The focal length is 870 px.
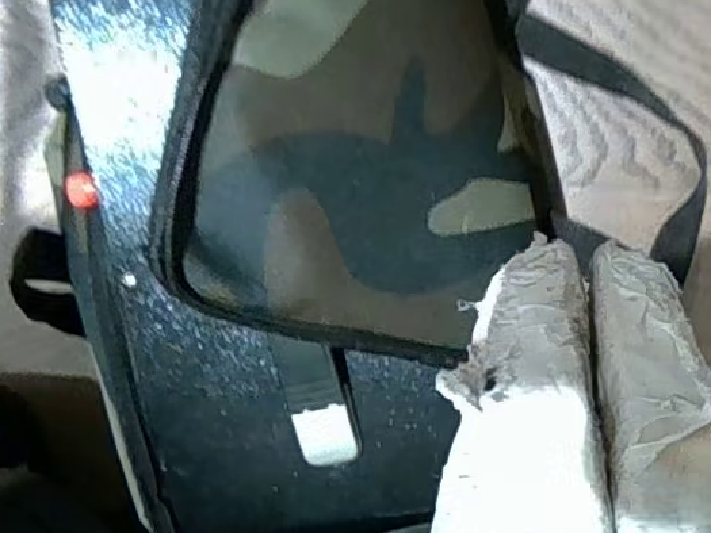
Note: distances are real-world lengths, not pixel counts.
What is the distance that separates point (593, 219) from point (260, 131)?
0.812ft

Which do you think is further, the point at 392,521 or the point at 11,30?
the point at 11,30

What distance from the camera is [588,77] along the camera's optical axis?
1.690ft

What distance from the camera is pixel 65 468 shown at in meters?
0.60

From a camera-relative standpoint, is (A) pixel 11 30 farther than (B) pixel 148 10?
Yes

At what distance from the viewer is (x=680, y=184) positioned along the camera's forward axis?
50.7 cm

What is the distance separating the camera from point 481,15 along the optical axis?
0.40 metres

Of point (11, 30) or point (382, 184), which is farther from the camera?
point (11, 30)

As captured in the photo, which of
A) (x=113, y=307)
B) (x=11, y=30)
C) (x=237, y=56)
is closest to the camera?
(x=237, y=56)

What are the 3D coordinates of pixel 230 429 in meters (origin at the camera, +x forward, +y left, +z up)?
(0.411, 0.056, -0.075)

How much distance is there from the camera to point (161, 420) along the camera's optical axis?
1.379 ft

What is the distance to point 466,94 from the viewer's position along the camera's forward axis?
1.256 feet

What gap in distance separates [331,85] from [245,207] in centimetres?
6.0

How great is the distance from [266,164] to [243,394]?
4.50 inches

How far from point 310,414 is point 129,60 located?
0.17 metres

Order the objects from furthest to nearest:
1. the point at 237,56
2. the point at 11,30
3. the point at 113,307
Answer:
the point at 11,30 > the point at 113,307 > the point at 237,56

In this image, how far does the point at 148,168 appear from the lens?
41.0 cm

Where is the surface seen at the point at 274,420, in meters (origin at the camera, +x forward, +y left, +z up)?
(0.405, 0.036, -0.070)

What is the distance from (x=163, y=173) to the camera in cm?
35.0

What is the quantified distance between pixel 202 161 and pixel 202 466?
5.87 inches

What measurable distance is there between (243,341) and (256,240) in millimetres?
73

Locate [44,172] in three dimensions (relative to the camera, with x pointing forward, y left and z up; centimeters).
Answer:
(59.0, 19.1, 5.7)

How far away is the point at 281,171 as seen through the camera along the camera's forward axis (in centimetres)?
35.3
